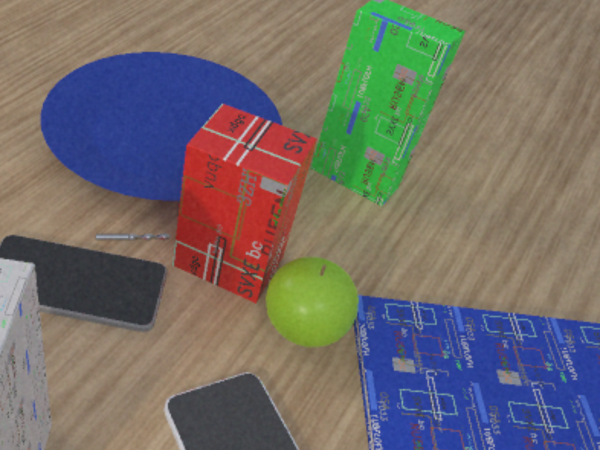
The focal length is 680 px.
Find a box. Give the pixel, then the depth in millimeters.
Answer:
[383, 96], 612 millimeters

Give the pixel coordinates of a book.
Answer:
(503,397)

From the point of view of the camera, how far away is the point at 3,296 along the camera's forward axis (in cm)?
30.9

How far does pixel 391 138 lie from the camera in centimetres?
63.1

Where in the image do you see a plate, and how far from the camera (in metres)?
(141, 118), 0.697 metres

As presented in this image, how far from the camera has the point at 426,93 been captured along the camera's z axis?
0.59 m

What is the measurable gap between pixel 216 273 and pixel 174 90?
0.27m

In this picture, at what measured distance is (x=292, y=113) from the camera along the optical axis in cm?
76.1

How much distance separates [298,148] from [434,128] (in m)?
0.33

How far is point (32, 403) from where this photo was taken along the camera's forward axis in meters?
0.37

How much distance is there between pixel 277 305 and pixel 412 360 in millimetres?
115

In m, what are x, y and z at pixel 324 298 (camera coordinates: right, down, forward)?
(0.016, 0.053, 0.502)

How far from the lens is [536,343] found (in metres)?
0.58

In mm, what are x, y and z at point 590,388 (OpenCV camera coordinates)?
(214, 123, 561)

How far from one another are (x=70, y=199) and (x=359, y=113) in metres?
0.28

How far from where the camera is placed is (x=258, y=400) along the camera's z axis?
19.25 inches

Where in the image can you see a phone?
(90,282)

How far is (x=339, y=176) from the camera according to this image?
685mm
